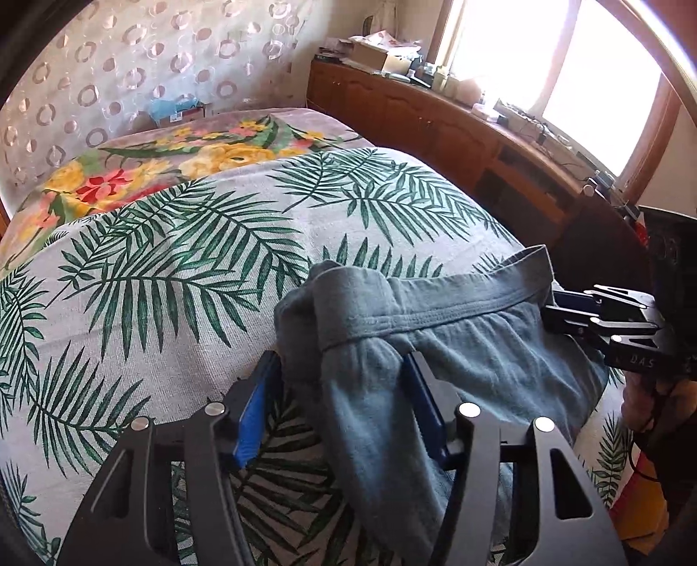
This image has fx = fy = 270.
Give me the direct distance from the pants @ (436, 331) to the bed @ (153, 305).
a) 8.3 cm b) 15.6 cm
b
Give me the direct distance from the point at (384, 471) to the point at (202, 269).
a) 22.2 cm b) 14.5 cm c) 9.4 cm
b
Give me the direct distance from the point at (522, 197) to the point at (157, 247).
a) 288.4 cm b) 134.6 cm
b
